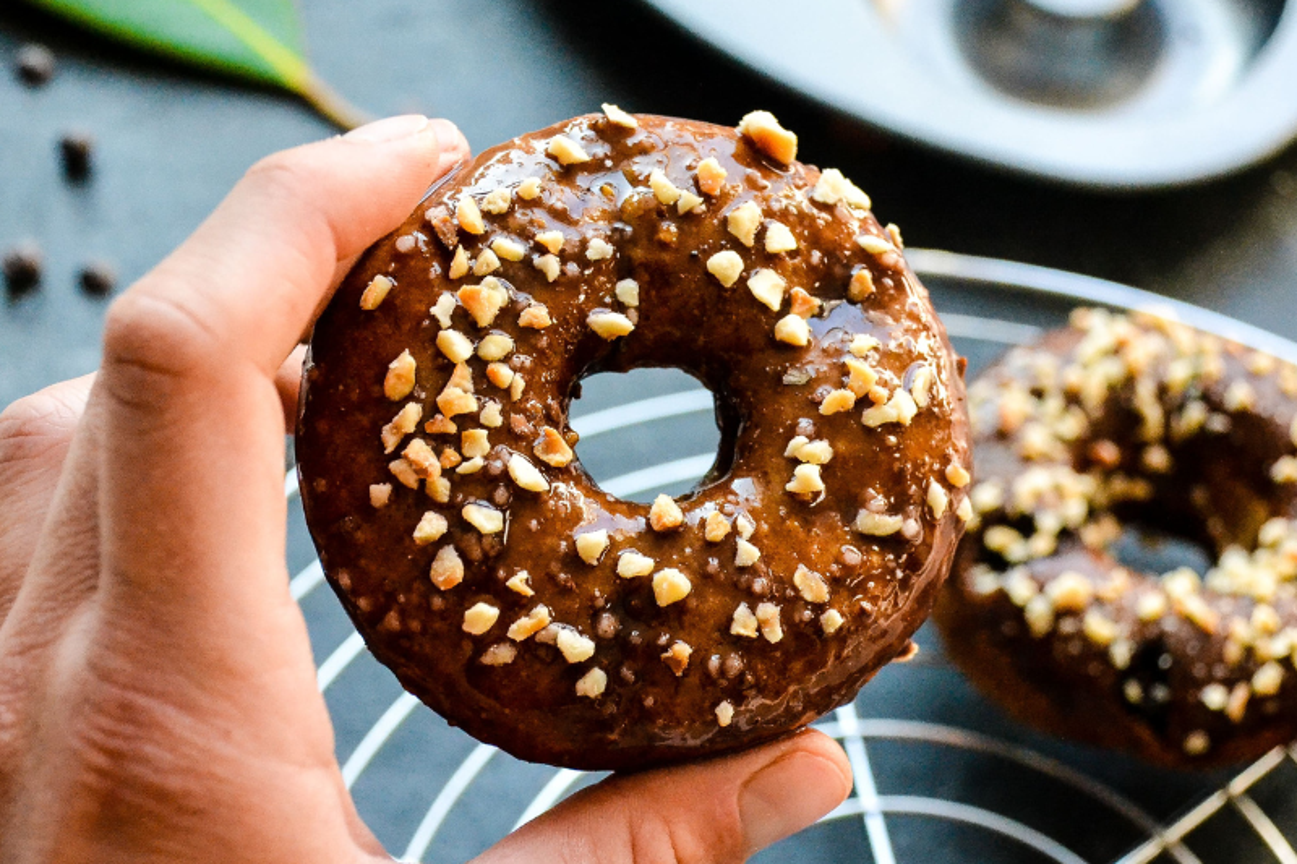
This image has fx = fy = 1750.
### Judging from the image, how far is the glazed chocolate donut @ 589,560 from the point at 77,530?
about 6.0 cm

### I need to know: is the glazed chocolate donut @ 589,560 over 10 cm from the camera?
yes

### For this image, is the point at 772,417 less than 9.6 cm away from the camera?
no

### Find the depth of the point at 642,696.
about 21.4 cm

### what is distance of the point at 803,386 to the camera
about 22.1 cm

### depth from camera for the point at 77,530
about 20.3 cm

